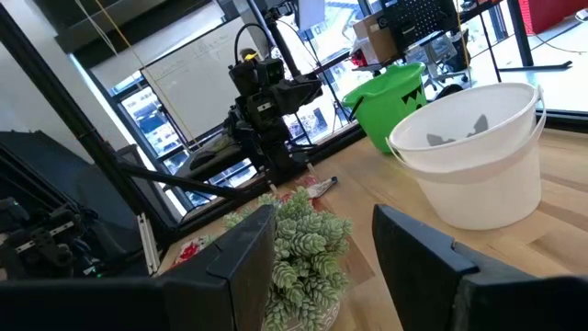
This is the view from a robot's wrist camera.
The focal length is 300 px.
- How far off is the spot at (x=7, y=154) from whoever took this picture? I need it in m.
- ~2.183 m
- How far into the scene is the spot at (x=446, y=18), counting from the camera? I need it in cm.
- ~226.4 cm
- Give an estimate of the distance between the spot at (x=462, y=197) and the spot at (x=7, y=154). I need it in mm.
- ~2992 mm
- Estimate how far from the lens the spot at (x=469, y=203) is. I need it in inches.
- ~12.1 in
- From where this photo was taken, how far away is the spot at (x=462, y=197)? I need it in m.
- ~0.306 m
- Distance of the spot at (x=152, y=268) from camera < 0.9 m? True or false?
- true
